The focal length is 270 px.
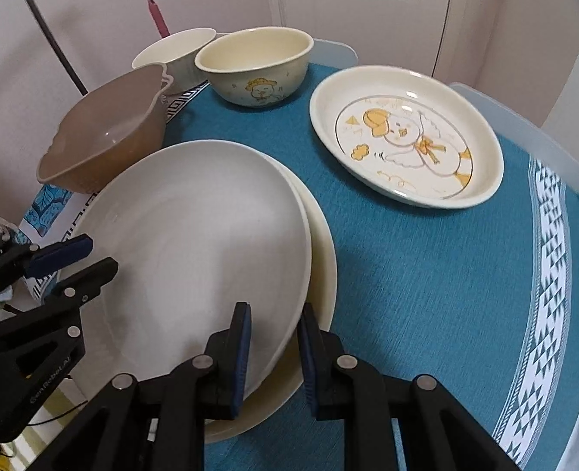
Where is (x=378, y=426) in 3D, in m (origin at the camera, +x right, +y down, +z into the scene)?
(0.023, 0.046, 0.049)

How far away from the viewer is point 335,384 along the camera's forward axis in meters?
0.070

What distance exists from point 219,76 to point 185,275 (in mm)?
167

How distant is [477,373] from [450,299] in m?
0.058

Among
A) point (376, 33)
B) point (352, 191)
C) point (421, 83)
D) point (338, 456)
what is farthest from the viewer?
point (376, 33)

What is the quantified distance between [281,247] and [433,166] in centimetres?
15.1

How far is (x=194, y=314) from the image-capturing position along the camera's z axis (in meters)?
0.153

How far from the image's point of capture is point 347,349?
0.144m

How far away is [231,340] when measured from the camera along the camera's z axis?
86mm

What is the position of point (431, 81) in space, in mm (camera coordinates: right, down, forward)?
(150, -159, 211)

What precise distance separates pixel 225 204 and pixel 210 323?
0.257ft

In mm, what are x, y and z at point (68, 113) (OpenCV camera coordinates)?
(-235, -137, 187)

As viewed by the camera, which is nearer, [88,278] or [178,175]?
[88,278]

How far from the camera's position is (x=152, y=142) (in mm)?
182

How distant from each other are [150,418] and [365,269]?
5.69 inches

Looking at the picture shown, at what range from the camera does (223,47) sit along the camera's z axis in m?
0.226

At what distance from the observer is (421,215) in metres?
0.179

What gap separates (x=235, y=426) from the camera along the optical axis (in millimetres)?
98

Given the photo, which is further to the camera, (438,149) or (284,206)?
(438,149)

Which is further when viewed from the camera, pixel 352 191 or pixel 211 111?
pixel 211 111

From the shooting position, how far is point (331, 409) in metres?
0.063

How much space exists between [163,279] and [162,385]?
111mm

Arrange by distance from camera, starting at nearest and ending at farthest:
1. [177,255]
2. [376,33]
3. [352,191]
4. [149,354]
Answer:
[149,354]
[177,255]
[352,191]
[376,33]
